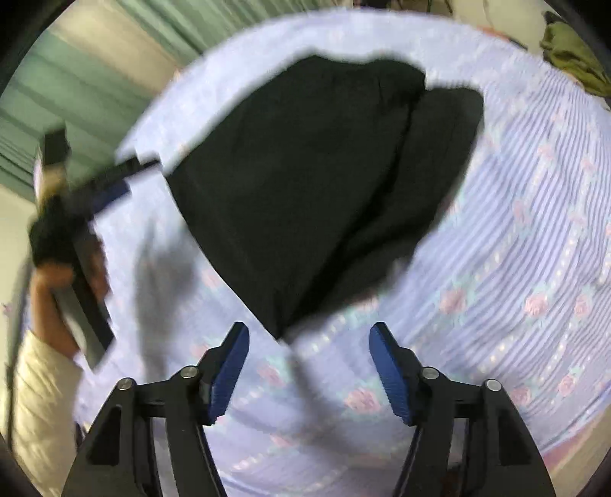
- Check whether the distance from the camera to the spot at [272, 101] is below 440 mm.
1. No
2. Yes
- 2
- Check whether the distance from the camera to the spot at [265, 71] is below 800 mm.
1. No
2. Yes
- 2
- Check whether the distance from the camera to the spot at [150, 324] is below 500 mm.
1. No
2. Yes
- 2
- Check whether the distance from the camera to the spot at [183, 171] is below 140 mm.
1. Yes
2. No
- 2
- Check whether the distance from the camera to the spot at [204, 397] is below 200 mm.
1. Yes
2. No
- 1
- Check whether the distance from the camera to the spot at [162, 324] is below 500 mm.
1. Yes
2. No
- 1
